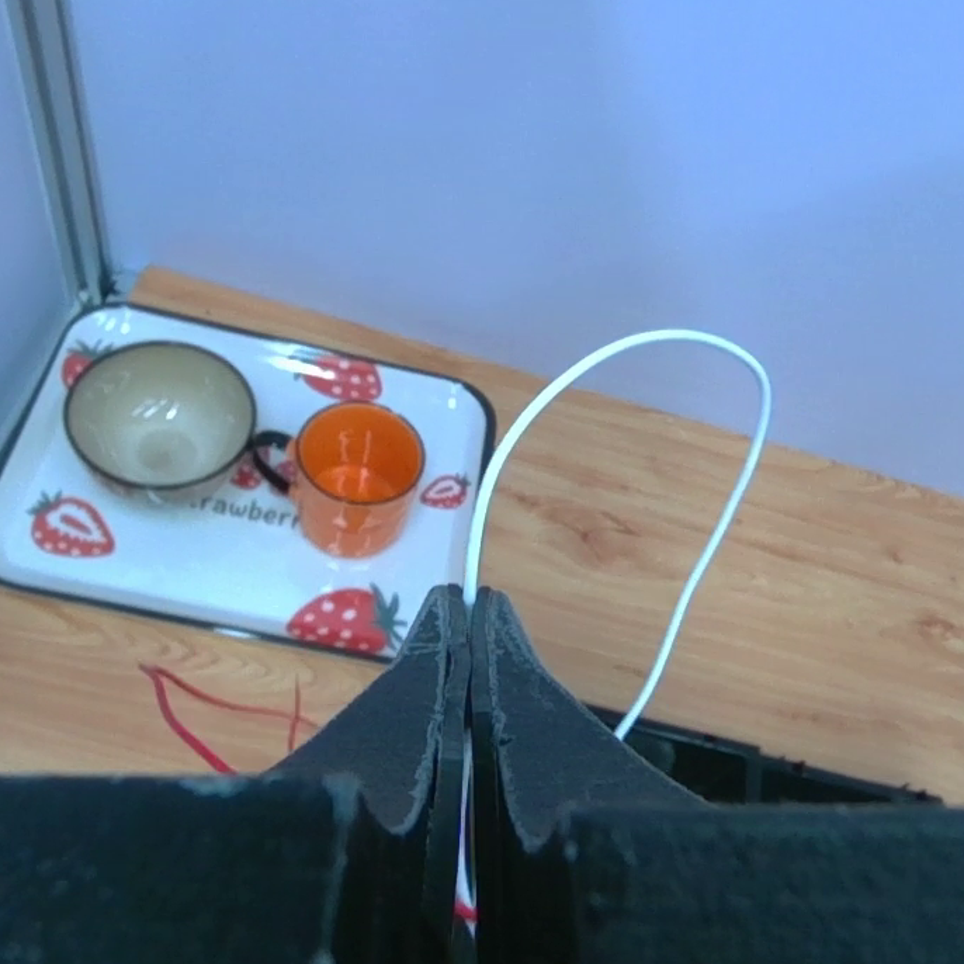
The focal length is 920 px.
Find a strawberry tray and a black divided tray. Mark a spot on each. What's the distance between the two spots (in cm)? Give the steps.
Strawberry tray: at (204, 562), depth ≈ 66.0 cm
Black divided tray: at (723, 769), depth ≈ 60.1 cm
Offset in the image plane ≈ 38.3 cm
Depth offset = 66.0 − 60.1 = 5.9 cm
Total distance = √(offset in the image plane² + depth offset²) = √(38.3² + 5.9²) = 38.8 cm
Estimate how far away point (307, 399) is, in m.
0.750
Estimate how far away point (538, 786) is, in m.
0.074
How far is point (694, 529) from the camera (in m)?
0.774
